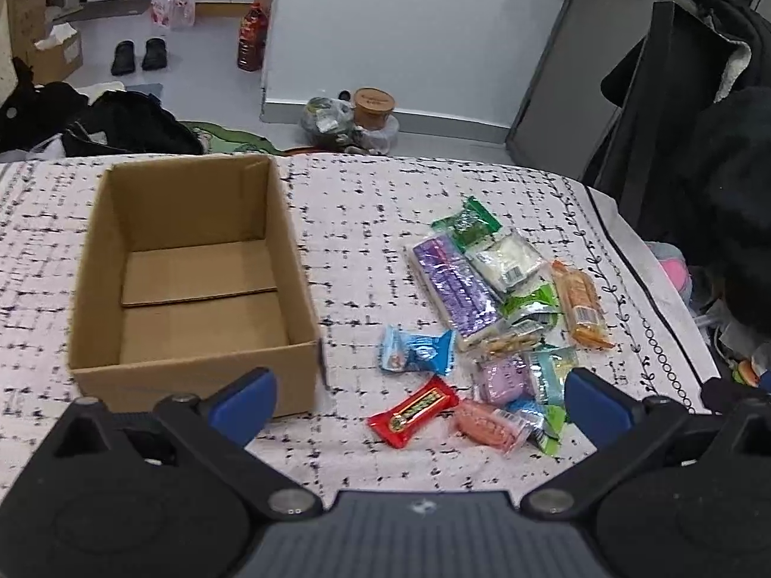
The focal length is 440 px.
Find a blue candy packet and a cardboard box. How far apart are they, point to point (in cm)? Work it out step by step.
Blue candy packet: pixel (405, 350), depth ≈ 34.5 cm
Cardboard box: pixel (193, 294), depth ≈ 34.9 cm
Difference in the image plane ≈ 19.0 cm
Depth difference = 34.9 − 34.5 = 0.4 cm
Straight-line distance = √(difference in the image plane² + depth difference²) = √(19.0² + 0.4²) = 19.0 cm
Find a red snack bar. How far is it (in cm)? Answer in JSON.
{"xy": [398, 423], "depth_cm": 31.3}
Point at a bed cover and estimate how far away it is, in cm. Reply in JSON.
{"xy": [355, 208], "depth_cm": 47.6}
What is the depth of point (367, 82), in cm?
139.3
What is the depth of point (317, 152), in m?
1.304
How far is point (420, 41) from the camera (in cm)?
132.2
